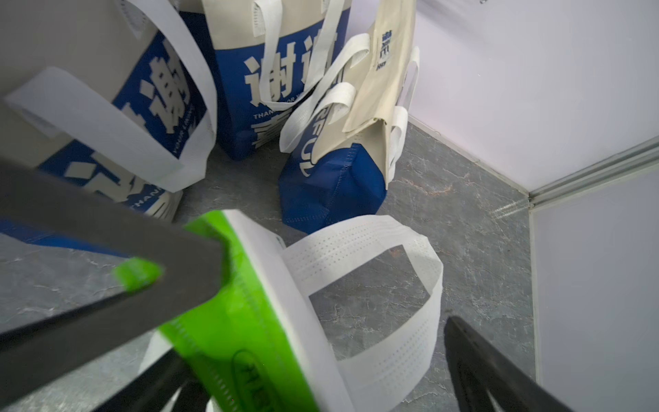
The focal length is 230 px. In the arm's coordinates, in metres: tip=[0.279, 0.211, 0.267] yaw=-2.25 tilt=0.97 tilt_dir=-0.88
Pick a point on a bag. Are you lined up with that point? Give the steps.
Bag: pixel (342, 138)
Spot straight below the gripper: (277, 329)
Gap right in the image ≈ 0.014 m
Gap up in the image ≈ 0.122 m
Image right, in the arm's axes = (cos(yaw), sin(yaw)) = (cos(-2.25), sin(-2.25)) = (-0.628, -0.778)
Image up, in the arm's axes = (-sin(yaw), cos(yaw)) = (0.778, -0.628)
Move = gap right × image right + gap up × image up = 0.014 × (-0.628, -0.778) + 0.122 × (0.778, -0.628) = (0.086, -0.088) m
Goal = tip + move = (0.279, 0.211) + (0.086, -0.088) = (0.365, 0.123) m
Distance to move = √(0.086² + (-0.088)²) = 0.123 m
Lined up (within 0.02 m)? 0.123 ≥ 0.02, so no
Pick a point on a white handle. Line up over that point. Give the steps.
White handle: pixel (268, 20)
Spot straight below the gripper: (277, 329)
Gap right in the image ≈ -0.056 m
Gap up in the image ≈ 0.230 m
Image right, in the arm's axes = (cos(yaw), sin(yaw)) = (cos(-2.25), sin(-2.25)) = (-0.628, -0.778)
Image up, in the arm's axes = (-sin(yaw), cos(yaw)) = (0.778, -0.628)
Move = gap right × image right + gap up × image up = -0.056 × (-0.628, -0.778) + 0.230 × (0.778, -0.628) = (0.214, -0.101) m
Goal = tip + move = (0.279, 0.211) + (0.214, -0.101) = (0.493, 0.110) m
Distance to move = √(0.214² + (-0.101)²) = 0.237 m
Lined up to begin with (within 0.02 m)? 0.237 ≥ 0.02, so no
